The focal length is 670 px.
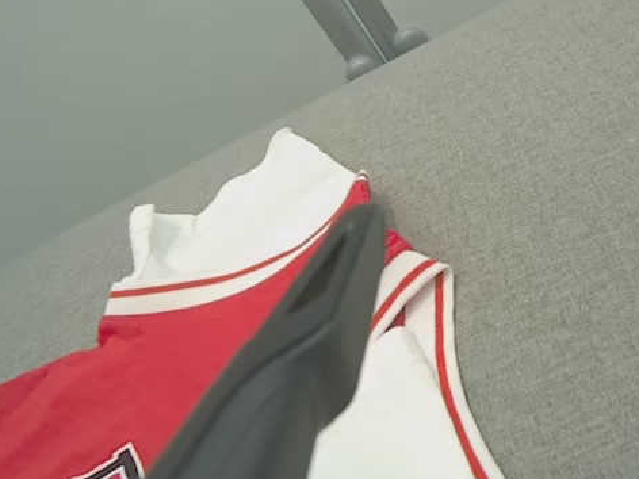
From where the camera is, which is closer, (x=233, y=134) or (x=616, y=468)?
(x=616, y=468)

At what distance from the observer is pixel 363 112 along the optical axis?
0.421 meters

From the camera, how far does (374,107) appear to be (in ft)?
1.371

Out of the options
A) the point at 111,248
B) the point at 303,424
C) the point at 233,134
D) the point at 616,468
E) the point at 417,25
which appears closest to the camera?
the point at 303,424

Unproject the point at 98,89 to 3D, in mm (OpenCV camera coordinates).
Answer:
(-242, -170, 817)

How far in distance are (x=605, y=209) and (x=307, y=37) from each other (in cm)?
57.1

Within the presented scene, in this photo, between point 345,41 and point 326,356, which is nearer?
point 326,356

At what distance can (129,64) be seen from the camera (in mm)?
792

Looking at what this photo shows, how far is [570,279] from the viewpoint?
0.796 feet

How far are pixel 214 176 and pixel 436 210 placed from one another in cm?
21.1

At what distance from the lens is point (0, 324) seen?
49.9 centimetres

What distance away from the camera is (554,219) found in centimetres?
26.4

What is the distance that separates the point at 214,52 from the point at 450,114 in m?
0.480

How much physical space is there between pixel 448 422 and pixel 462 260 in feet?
0.242

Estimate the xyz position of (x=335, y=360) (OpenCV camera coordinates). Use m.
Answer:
(0.002, 0.015, 0.087)

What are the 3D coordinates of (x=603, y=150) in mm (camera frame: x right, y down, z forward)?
(123, -38, 273)

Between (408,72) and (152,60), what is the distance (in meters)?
0.439

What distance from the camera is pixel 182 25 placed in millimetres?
760

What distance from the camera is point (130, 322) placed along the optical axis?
37.2cm

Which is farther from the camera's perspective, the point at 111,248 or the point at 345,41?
the point at 345,41

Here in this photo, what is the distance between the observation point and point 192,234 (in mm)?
407

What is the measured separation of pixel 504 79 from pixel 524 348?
17.5 cm

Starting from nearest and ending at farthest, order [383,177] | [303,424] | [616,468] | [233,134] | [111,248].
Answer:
[303,424] < [616,468] < [383,177] < [111,248] < [233,134]
